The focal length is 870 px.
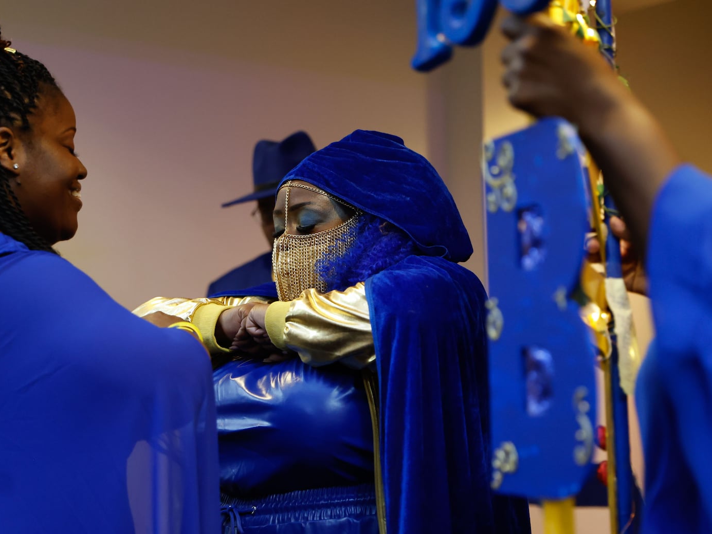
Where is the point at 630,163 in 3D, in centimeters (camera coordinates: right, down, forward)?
(24, -9, 75)

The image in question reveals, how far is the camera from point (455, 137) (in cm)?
391

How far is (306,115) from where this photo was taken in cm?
392

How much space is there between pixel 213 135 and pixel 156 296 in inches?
28.8

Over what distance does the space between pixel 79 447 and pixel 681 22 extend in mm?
3265

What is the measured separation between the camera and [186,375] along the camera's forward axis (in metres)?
1.31

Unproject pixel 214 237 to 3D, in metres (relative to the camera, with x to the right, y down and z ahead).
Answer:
(-0.61, -0.13, 3.73)

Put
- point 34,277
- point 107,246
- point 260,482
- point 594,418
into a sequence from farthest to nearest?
point 107,246 → point 260,482 → point 34,277 → point 594,418

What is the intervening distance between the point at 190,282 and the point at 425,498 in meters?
2.24

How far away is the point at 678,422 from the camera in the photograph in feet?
2.55

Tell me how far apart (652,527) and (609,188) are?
331 mm

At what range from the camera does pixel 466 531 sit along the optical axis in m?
1.65

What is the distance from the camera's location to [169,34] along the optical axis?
3676mm

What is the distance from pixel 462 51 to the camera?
3.88m

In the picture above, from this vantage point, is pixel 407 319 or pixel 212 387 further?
pixel 407 319

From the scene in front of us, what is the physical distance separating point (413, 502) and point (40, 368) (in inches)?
28.3

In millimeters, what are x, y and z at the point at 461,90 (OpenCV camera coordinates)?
(461, -772, 3803)

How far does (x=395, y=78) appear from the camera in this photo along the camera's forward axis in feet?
13.3

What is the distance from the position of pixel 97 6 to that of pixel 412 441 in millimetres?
2615

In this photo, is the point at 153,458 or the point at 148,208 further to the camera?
the point at 148,208

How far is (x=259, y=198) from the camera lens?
3288 mm

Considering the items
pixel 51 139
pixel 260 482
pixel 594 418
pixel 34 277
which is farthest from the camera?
pixel 260 482

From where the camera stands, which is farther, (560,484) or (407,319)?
(407,319)
